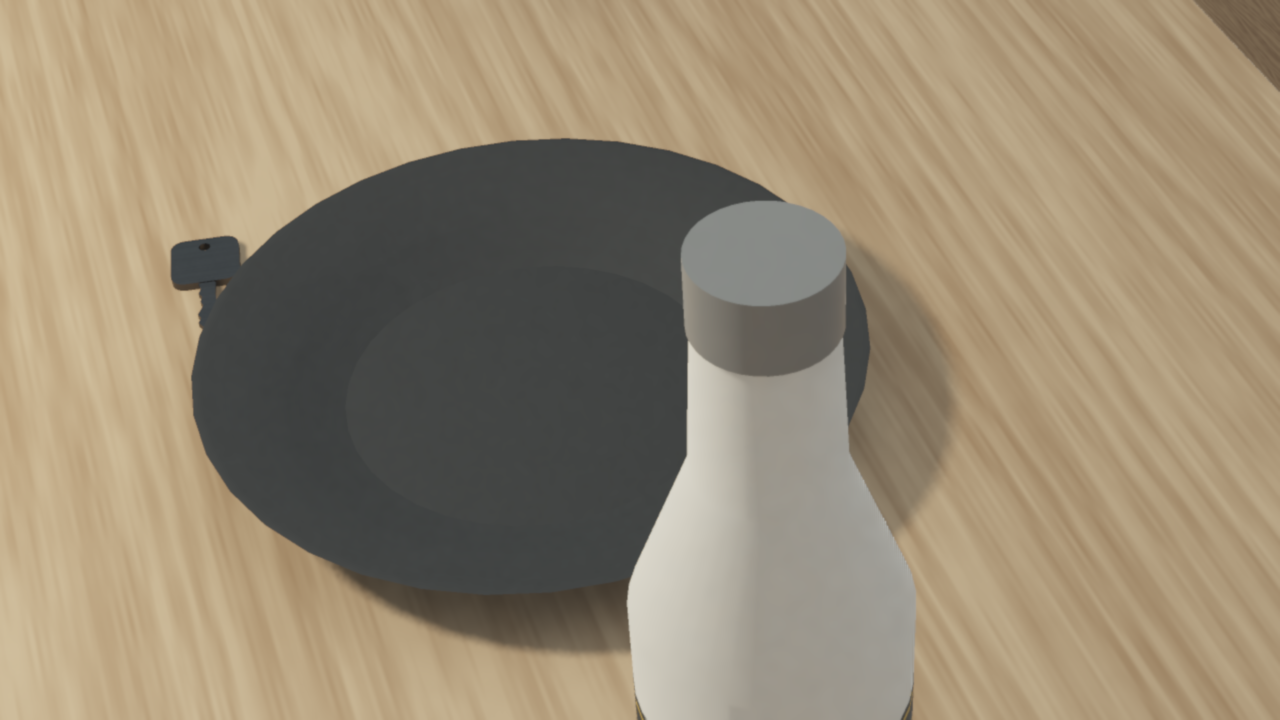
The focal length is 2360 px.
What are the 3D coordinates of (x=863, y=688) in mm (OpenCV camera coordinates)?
(45, 66, 473)

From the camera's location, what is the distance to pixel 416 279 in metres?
0.78

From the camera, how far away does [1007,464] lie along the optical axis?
27.93 inches

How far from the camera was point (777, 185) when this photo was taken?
2.676 ft

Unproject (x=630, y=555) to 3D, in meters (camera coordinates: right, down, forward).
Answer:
(-0.003, 0.055, 0.664)

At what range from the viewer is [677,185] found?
0.79 metres

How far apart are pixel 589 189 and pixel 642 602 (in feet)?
1.08

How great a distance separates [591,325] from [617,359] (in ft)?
0.06

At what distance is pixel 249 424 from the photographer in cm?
71.5

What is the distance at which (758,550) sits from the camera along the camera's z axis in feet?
1.49

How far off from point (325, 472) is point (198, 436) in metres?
0.05

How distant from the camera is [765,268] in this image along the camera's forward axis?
16.71 inches

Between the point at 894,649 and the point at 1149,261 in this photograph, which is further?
the point at 1149,261

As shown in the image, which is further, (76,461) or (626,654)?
(76,461)

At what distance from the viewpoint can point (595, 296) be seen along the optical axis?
0.77m

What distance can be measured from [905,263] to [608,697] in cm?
20.5

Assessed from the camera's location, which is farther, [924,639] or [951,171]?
[951,171]
